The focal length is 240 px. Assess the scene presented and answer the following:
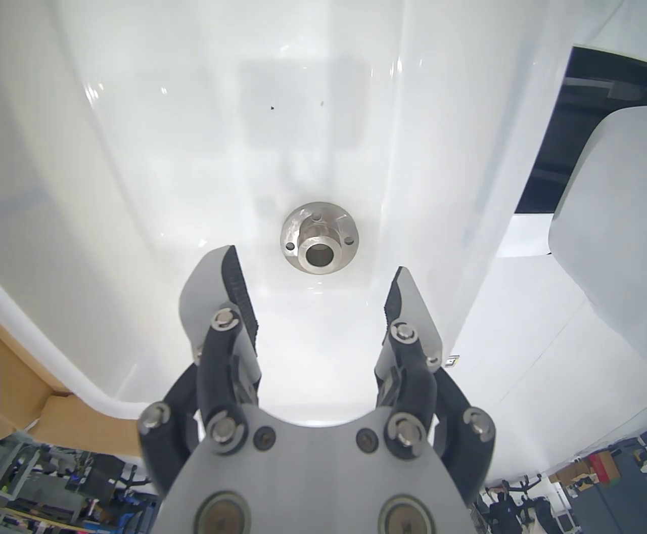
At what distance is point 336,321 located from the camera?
235 mm

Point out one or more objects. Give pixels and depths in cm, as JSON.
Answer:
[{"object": "flange", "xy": [319, 244], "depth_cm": 15.6}]

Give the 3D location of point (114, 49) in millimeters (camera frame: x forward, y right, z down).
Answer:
(112, -105, -115)

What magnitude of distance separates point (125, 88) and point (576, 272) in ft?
1.172

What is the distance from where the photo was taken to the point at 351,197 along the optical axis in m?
0.162

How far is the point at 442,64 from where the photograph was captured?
0.390 feet

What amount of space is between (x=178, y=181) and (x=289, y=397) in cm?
29.2

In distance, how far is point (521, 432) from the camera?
230.2 cm

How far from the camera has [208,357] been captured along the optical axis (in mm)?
78

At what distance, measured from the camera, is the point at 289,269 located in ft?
0.645

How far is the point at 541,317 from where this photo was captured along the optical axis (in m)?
1.271

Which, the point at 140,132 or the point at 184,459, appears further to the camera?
the point at 140,132

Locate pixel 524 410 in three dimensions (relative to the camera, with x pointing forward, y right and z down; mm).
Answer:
(2029, 1882, 1263)

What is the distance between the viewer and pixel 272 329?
0.240m

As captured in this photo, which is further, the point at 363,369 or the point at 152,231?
the point at 363,369

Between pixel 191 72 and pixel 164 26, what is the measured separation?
0.075 ft

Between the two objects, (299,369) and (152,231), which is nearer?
(152,231)

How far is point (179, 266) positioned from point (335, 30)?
18.5cm
